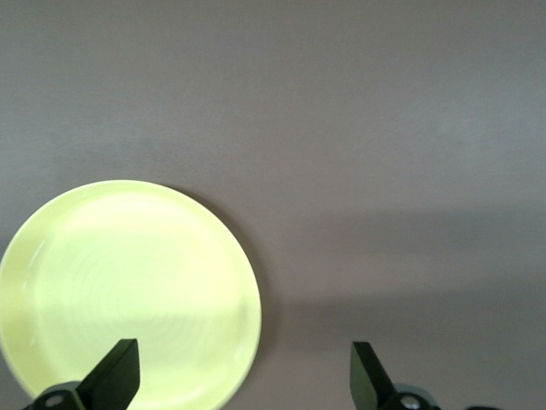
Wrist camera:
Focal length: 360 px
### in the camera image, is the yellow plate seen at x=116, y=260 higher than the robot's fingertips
yes

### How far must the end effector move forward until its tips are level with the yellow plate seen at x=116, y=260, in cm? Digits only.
9

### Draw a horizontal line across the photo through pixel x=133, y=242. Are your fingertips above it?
no

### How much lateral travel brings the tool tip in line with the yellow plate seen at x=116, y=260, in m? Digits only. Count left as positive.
0.10

